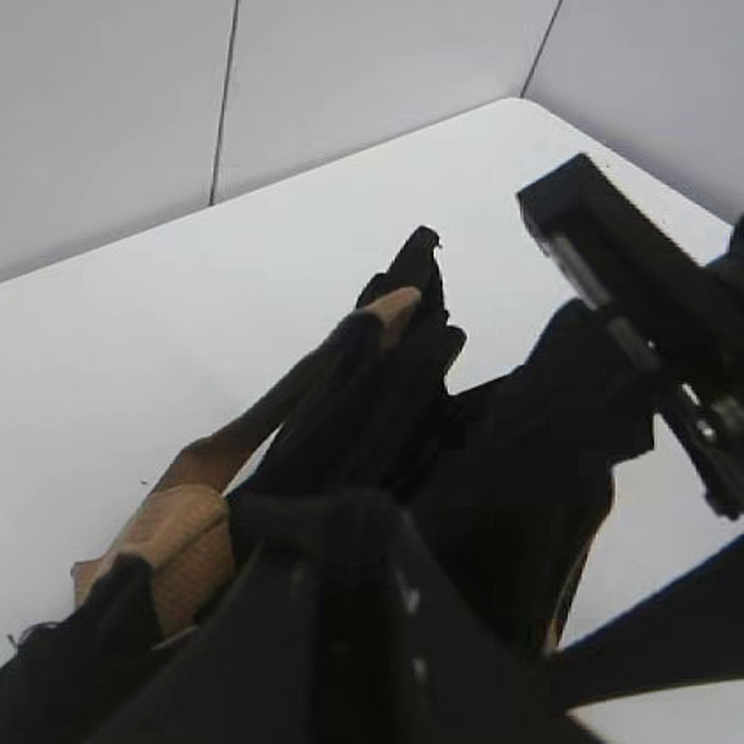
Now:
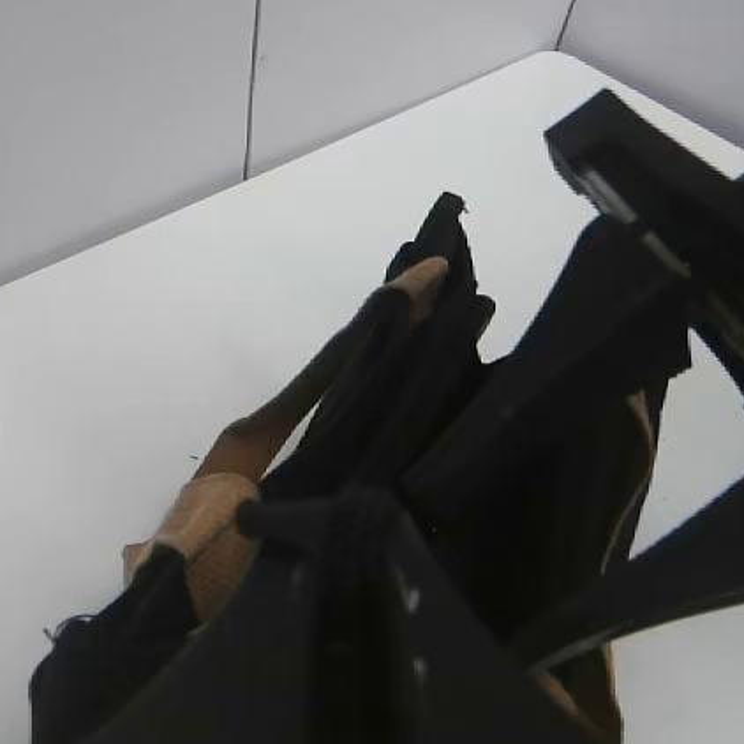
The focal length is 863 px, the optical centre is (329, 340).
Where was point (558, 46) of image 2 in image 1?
[524, 93]
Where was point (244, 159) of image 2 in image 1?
[211, 184]
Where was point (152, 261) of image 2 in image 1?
[116, 280]
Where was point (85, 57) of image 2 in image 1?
[60, 73]
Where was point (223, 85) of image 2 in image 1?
[196, 110]
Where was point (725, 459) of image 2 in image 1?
[671, 503]
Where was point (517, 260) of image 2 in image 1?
[478, 298]
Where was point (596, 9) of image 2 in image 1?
[564, 60]
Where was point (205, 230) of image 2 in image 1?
[171, 251]
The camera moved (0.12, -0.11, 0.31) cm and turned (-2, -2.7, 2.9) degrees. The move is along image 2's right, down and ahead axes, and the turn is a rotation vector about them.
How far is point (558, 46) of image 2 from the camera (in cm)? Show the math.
Match in image 1: (524, 93)
Lens distortion: small
Without the rotation = (524, 93) rotated by (2, 2.7, -2.9) degrees = (556, 46)
Disparity in x = 556 - 558 = -2 px, too small to triangulate
Estimated depth ≈ 94.9 cm
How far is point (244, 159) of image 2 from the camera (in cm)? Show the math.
Match in image 1: (211, 184)
Lens distortion: small
Without the rotation = (211, 184) rotated by (2, 2.7, -2.9) degrees = (243, 159)
Disparity in x = 243 - 244 = -1 px, too small to triangulate
Estimated depth ≈ 65.6 cm
